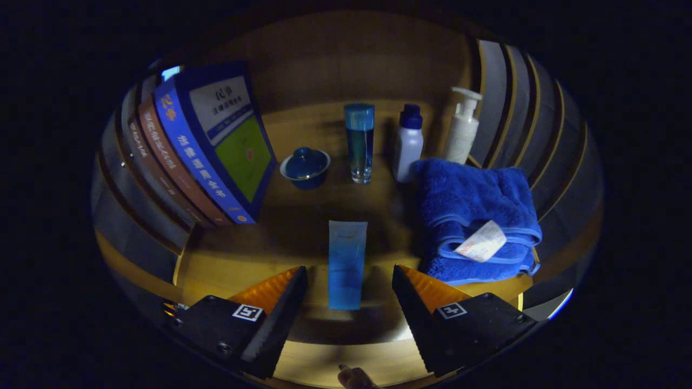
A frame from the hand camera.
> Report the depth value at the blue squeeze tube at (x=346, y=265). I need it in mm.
176 mm
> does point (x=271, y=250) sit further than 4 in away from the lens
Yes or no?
Yes
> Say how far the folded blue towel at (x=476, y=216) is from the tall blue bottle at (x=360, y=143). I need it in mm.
162 mm
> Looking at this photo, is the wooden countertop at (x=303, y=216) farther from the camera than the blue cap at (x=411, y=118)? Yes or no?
Yes
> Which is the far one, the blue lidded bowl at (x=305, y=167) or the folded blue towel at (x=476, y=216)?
The blue lidded bowl
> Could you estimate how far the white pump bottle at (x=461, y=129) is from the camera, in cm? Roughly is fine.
19 cm
